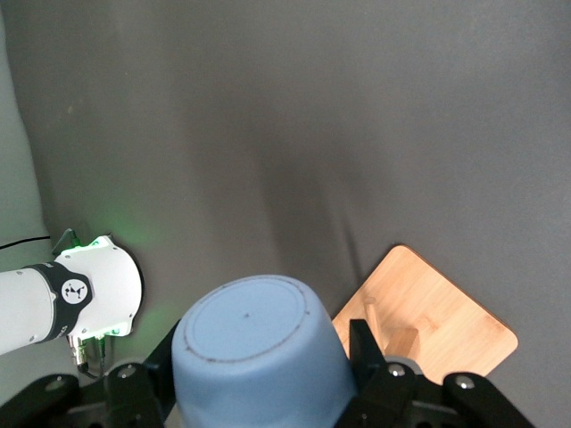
Depth reading at the cup seen at (255, 352), in millimeters? Leave out the unit.
Answer:
104
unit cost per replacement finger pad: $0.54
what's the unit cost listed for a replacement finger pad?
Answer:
The listed unit cost is $0.54 per replacement finger pad.
which one is more distant the spot at pixel (169, 102) or the spot at pixel (302, 273)
Answer:
spot at pixel (169, 102)
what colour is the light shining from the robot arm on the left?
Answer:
Bright green
Are the camera and the spot at pixel (472, 124) separated by more than 250mm? Return a boolean.
Answer:
True
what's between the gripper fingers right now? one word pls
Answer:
Cup
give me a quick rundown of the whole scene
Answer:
A black gripper at the bottom of the frame has an upside-down light blue cup between its fingers, above a plain grey surface. A light wooden board with wooden pegs is on the right. On the left there's part of a white robot arm with a black band and a green glow.
